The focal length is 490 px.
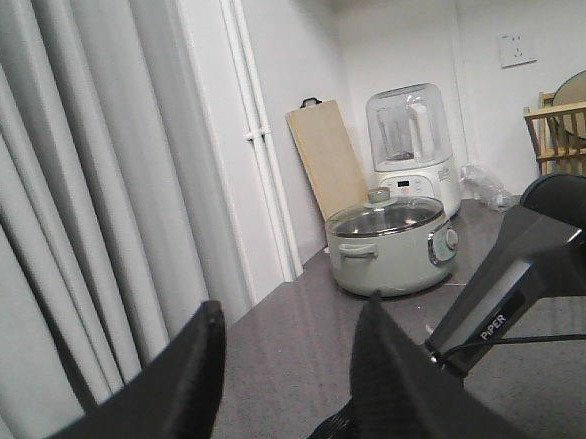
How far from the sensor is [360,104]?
4.986 ft

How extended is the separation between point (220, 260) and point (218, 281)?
0.041 metres

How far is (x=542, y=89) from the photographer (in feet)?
4.259

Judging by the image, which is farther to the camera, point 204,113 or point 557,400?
point 204,113

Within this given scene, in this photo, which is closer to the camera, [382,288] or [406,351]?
[406,351]

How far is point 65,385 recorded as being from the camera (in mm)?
695

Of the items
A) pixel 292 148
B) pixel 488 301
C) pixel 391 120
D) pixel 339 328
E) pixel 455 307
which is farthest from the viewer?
pixel 391 120

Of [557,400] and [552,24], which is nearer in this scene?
[557,400]

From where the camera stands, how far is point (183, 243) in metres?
0.880

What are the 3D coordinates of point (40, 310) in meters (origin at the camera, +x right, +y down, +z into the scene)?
(-0.341, 0.122, 0.676)

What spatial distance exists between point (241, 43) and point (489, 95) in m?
0.727

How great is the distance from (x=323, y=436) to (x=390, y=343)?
0.327 metres

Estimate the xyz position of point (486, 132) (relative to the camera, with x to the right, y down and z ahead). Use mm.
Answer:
(544, -245, 1388)

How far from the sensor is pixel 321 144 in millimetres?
1276

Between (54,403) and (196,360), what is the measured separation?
0.707 metres

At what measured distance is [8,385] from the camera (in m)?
0.633

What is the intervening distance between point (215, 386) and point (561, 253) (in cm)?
29.9

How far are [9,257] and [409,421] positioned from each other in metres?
0.671

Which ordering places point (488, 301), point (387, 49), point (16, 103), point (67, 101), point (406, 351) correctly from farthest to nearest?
point (387, 49) > point (67, 101) > point (16, 103) > point (488, 301) > point (406, 351)

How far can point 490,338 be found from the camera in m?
0.359

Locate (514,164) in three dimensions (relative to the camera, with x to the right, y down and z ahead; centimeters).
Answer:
(61.7, -15.4, 138.1)

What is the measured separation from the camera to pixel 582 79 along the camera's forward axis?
3.952ft

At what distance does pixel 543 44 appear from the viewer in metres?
1.267
